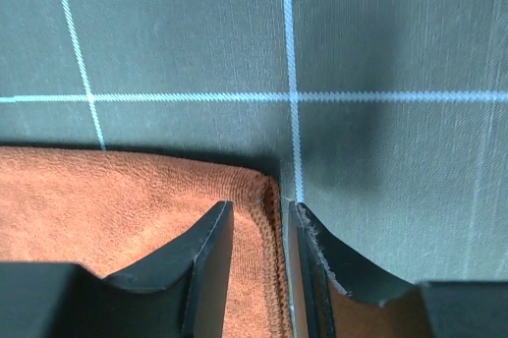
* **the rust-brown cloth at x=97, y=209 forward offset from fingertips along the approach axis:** 3.2 cm
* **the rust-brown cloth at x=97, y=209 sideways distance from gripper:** left by 8.8 cm
